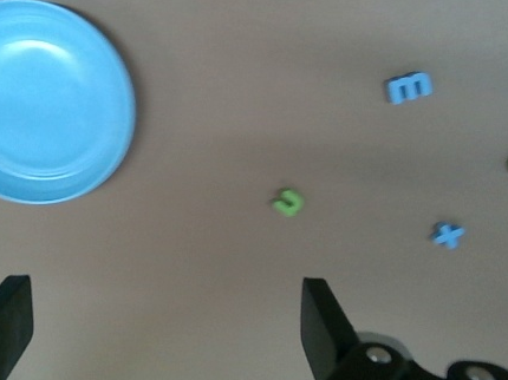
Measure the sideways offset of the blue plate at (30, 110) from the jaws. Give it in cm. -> Left by 15.4 centimeters.
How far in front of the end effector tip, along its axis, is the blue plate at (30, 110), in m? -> 0.296 meters.
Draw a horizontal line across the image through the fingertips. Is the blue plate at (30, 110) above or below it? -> Above.
